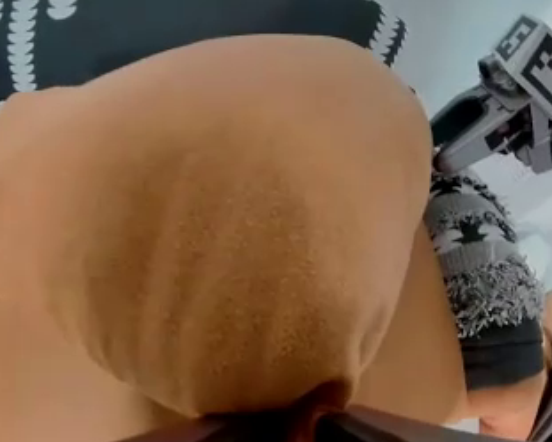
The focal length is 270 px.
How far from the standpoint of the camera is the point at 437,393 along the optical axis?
19.3 centimetres

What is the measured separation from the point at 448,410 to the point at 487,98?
328 millimetres

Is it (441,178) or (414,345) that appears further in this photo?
(441,178)

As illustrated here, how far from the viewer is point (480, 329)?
0.217 m

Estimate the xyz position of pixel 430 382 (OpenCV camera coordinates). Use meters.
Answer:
(0.145, 0.145, 0.195)

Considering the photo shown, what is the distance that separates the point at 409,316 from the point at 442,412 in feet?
0.346

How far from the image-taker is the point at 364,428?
6.3 cm

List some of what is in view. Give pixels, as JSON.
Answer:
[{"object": "orange cushion", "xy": [197, 213]}]

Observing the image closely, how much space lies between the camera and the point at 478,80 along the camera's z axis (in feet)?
1.866

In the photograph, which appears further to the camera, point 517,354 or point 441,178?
point 441,178

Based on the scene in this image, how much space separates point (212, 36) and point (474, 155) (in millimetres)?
413

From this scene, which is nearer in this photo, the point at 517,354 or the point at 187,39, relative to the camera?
the point at 517,354

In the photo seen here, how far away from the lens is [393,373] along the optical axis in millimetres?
186

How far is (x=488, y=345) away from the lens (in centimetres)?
20.8

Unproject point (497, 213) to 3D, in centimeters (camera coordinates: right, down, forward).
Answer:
(27.9, -2.1, 28.2)

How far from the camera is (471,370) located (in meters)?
0.212

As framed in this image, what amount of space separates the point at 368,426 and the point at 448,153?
11.33 inches

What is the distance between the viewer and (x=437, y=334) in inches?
8.75
